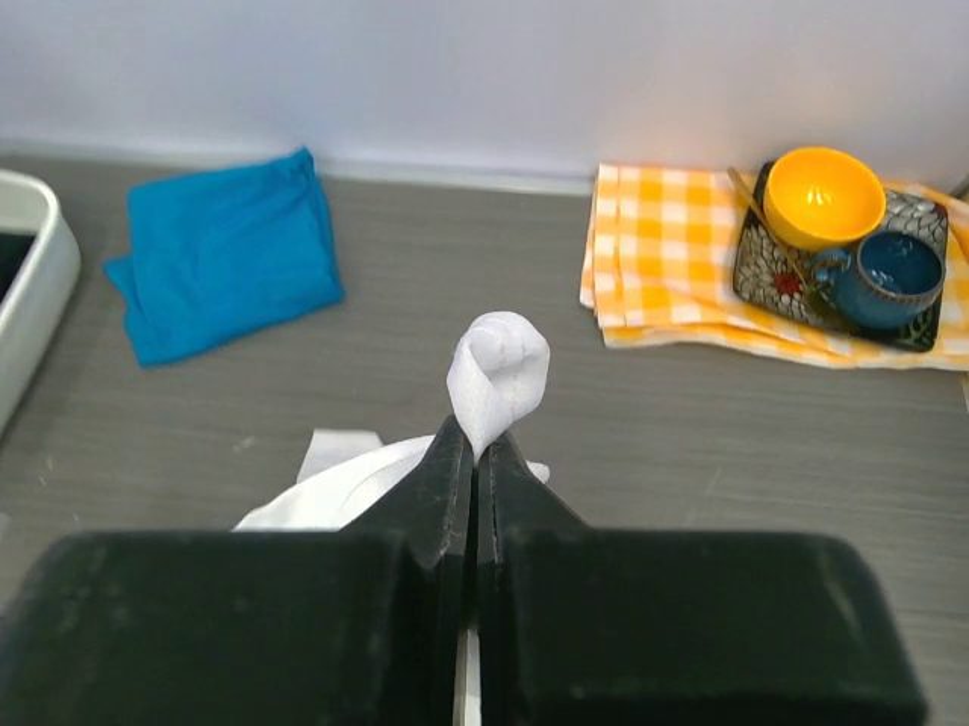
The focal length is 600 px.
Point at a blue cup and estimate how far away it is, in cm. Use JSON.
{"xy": [886, 279], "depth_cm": 55.8}
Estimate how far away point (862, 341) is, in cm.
56.9
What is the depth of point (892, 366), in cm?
56.1
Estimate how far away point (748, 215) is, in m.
0.63
